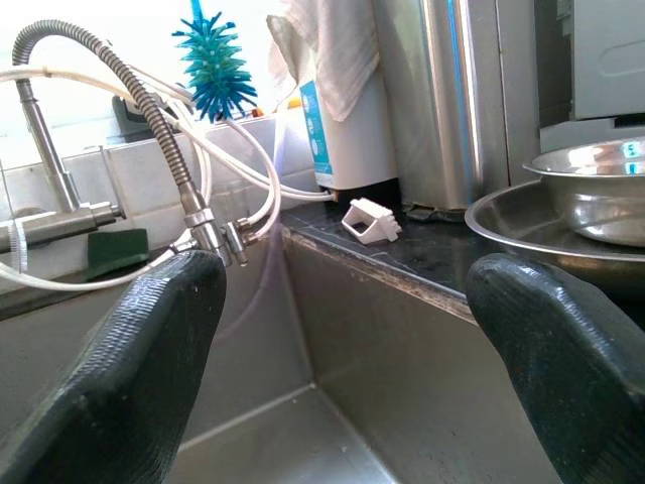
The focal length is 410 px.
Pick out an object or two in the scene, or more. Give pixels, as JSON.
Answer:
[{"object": "sink wall", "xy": [333, 332]}]

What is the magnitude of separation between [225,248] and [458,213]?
198 mm

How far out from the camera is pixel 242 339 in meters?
0.478

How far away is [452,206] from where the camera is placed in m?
0.333

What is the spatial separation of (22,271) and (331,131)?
12.66 inches

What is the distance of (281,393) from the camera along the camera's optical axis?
1.674 ft

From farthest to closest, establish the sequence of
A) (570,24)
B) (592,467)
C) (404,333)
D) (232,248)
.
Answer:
(570,24), (232,248), (404,333), (592,467)

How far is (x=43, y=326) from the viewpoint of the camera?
0.390 m

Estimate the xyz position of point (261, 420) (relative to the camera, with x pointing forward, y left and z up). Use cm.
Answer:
(48.4, 7.6, -21.3)

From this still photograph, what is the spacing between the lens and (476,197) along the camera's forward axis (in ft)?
1.070

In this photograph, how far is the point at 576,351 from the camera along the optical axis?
2.50 inches

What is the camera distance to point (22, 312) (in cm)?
38.3

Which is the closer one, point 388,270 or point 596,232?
point 596,232

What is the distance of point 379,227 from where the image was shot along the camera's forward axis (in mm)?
328

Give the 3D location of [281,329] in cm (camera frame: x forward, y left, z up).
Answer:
(49.6, 5.3, -10.4)

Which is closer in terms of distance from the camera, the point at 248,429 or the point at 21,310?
the point at 21,310

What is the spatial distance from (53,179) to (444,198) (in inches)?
14.85

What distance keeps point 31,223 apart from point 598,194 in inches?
18.16
